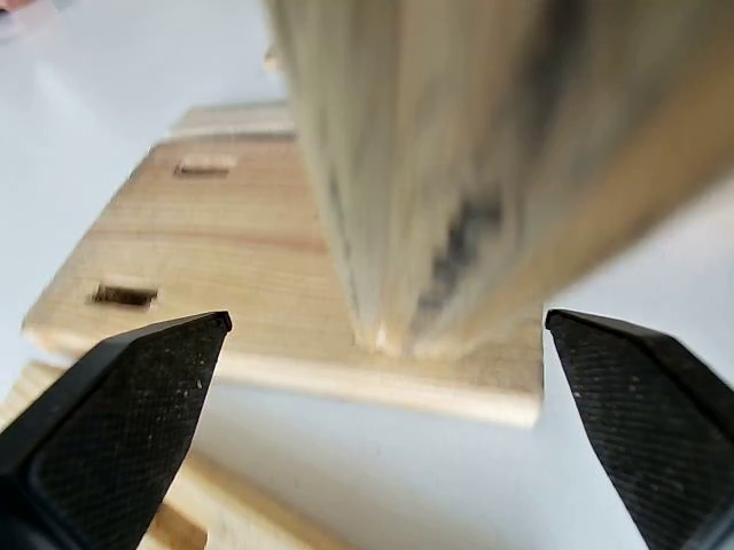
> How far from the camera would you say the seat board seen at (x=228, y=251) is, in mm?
Approximately 178 mm.
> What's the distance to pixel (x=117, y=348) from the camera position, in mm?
Looks like 63 mm.
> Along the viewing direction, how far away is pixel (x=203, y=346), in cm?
Roughly 8.8 cm from the viewpoint.
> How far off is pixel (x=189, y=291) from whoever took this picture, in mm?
Somewhere near 168 mm.
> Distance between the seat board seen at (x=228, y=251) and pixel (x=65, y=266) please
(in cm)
Somewhere around 9.4 cm.
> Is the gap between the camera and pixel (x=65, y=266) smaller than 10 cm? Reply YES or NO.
NO.
